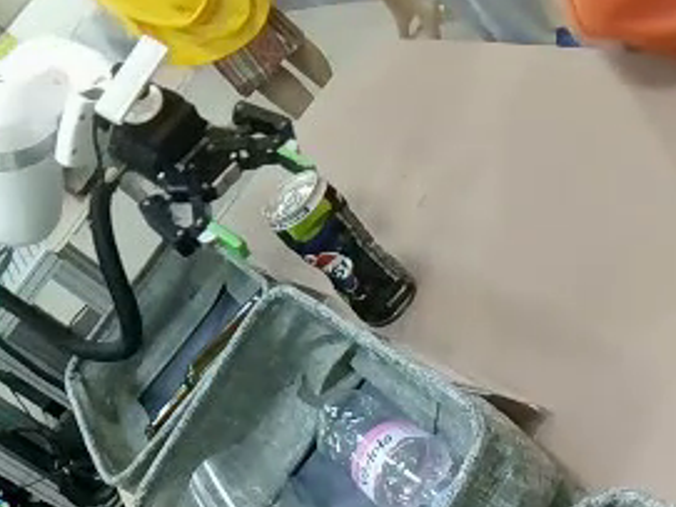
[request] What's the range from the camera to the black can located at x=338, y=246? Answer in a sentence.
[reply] The depth of the black can located at x=338, y=246 is 69.8 cm.
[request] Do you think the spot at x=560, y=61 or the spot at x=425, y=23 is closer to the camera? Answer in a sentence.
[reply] Of the spot at x=560, y=61 and the spot at x=425, y=23, the camera is closer to the spot at x=560, y=61.
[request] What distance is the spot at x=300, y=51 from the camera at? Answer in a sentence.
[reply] In this image, the depth of the spot at x=300, y=51 is roughly 257.8 cm.
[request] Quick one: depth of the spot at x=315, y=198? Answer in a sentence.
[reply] The photo places the spot at x=315, y=198 at a depth of 68.2 cm.
